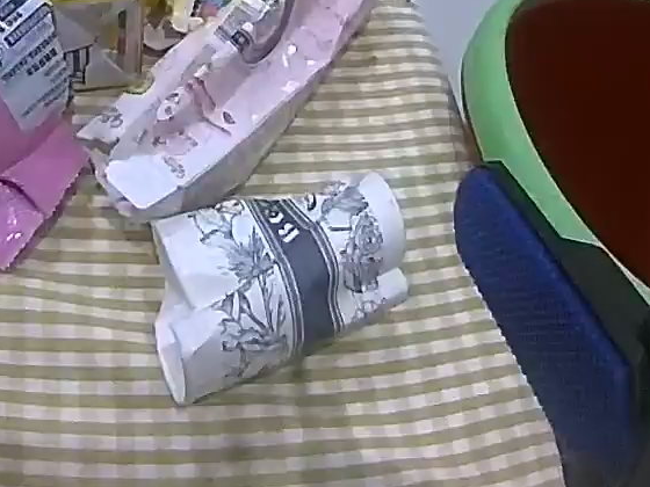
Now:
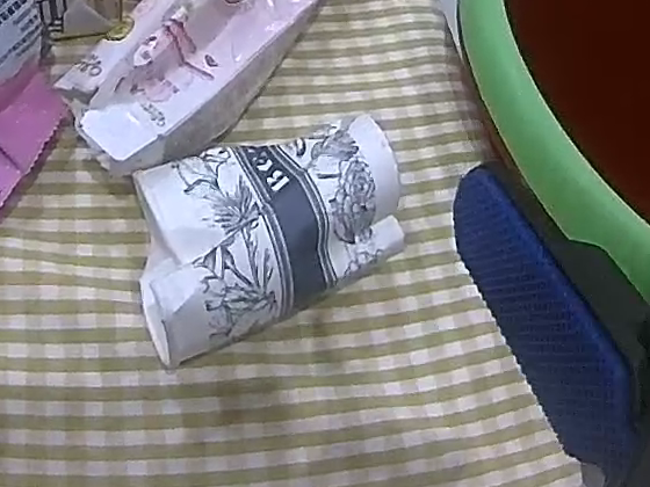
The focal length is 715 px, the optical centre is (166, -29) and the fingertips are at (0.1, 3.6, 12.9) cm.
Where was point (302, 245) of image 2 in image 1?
[313, 293]
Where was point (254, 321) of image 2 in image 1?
[265, 363]
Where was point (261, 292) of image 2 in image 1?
[274, 335]
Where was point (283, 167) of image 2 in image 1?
[294, 220]
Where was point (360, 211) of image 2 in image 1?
[368, 263]
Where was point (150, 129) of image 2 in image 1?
[170, 180]
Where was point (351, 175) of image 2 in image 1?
[360, 229]
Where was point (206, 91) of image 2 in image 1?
[223, 146]
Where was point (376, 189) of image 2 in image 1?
[384, 242]
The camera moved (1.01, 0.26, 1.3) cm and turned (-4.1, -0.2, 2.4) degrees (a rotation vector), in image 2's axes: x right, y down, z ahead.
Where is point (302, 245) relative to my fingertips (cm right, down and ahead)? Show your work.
Match in image 1: (313, 293)
Lens distortion: too large to triangulate
Depth by eye ≈ 18.7 cm
Right of the camera ≈ 3.8 cm
Down from the camera ≈ 7.7 cm
From the fingertips = (right, down, depth) − fingertips = (3.8, 7.7, 18.7) − (0.1, 3.6, 12.9) = (3.7, 4.1, 5.8) cm
Between the fingers? no
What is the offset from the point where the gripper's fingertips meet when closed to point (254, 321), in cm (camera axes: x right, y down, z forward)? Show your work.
Match in image 1: (265, 363)
Lens distortion: too large to triangulate
Depth by eye ≈ 18.5 cm
Right of the camera ≈ 2.5 cm
Down from the camera ≈ 10.0 cm
From the fingertips = (right, down, depth) − fingertips = (2.5, 10.0, 18.5) − (0.1, 3.6, 12.9) = (2.4, 6.4, 5.6) cm
Between the fingers? no
